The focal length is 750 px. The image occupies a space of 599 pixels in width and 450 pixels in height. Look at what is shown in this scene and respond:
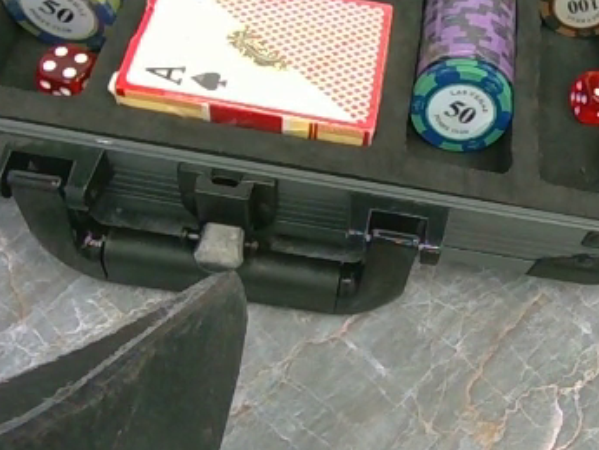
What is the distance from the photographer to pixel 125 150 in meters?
0.272

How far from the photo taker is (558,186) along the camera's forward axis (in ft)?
0.886

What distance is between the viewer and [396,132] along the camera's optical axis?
27.9 centimetres

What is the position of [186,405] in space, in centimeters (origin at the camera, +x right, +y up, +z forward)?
(-1.7, -2.8, 12.5)

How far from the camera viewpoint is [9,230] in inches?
13.06

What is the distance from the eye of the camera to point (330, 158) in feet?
0.892

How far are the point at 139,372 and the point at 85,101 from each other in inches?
7.53

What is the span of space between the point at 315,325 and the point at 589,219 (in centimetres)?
11.9

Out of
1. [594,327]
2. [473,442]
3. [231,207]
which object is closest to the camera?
[231,207]

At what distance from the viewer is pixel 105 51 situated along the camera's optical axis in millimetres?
294

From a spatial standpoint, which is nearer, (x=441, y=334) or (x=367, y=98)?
(x=367, y=98)

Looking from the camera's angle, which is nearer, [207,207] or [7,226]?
[207,207]

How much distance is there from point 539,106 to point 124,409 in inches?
10.24

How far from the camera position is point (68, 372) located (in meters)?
0.105

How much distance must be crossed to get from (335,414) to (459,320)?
2.52 inches

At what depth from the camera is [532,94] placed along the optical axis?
291 millimetres

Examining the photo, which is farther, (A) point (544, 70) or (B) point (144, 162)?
(A) point (544, 70)

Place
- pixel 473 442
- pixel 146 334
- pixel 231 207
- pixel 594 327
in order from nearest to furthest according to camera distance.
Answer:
1. pixel 146 334
2. pixel 231 207
3. pixel 473 442
4. pixel 594 327

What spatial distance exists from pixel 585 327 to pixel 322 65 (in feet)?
0.522

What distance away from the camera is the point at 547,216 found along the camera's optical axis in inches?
10.36

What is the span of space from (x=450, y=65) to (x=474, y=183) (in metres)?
0.047

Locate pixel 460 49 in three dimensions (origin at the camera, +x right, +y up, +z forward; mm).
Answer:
(61, 67, 279)

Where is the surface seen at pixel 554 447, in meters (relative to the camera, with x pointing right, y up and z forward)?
(0.102, -0.090, 0.291)
